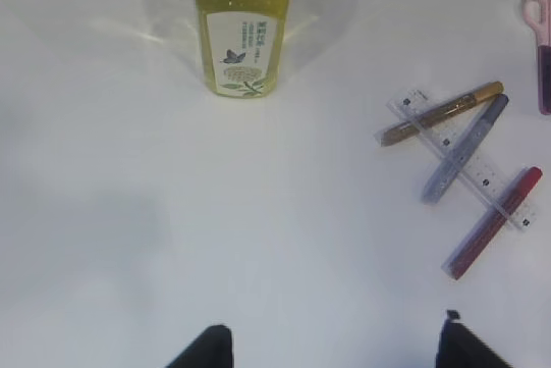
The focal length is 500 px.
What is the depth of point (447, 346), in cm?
10.9
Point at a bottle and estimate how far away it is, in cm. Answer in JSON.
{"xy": [240, 31], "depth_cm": 32.0}
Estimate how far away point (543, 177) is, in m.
0.469
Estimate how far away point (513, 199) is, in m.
0.449
